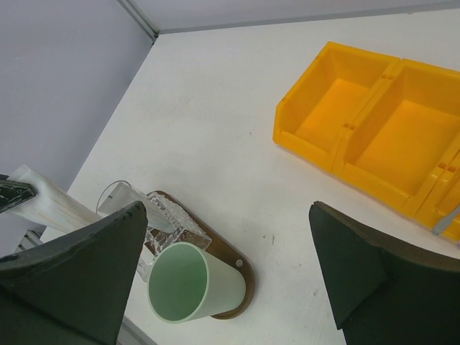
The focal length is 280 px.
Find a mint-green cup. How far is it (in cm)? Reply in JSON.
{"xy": [192, 285], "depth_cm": 39.1}
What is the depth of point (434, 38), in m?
0.457
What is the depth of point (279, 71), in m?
0.586
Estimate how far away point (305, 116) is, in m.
0.498
